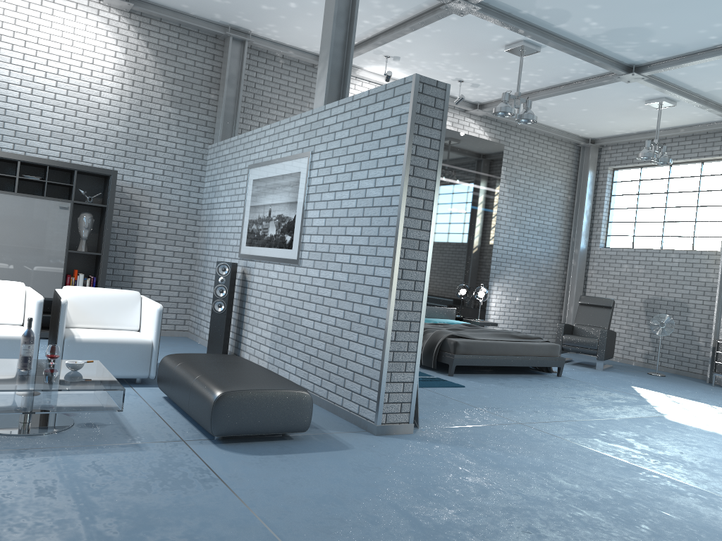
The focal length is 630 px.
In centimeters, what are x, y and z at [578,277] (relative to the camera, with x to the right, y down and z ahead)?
(402, 14, 1155)

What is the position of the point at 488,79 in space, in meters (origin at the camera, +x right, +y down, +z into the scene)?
(1.81, -2.71, 8.89)

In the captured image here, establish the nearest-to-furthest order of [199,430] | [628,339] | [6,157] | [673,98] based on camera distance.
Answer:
[199,430] → [6,157] → [673,98] → [628,339]

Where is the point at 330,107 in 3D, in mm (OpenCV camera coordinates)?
(-261, -1388, 5316)

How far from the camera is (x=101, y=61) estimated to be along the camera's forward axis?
7.39 metres

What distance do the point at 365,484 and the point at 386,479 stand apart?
16 centimetres

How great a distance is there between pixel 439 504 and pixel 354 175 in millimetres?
2633

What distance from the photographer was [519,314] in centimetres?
1125

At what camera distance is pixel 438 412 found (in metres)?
5.24

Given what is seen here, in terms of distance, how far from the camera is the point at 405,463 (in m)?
3.72

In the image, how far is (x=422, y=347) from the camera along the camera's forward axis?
25.0 ft

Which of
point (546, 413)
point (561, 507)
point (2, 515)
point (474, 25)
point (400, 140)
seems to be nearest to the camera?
point (2, 515)

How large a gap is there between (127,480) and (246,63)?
654 centimetres

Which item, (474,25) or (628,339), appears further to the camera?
(628,339)

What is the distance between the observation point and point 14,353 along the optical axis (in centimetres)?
456

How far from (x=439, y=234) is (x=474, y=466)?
6456 mm

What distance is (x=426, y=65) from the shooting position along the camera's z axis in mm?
8552

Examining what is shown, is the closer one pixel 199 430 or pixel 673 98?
pixel 199 430

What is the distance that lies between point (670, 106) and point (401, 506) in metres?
8.10

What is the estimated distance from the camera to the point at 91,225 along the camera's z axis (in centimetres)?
699

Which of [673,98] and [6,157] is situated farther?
[673,98]

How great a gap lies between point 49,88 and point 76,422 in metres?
4.80

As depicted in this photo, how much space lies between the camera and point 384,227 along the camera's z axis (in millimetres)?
4440
